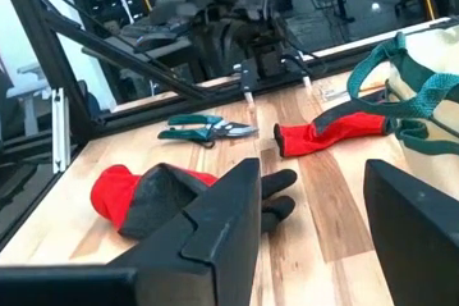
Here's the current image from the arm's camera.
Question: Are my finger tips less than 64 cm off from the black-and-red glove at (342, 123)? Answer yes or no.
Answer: Yes.

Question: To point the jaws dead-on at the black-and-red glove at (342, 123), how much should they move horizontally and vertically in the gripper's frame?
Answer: 6.6 cm to the right, then 14.7 cm down.

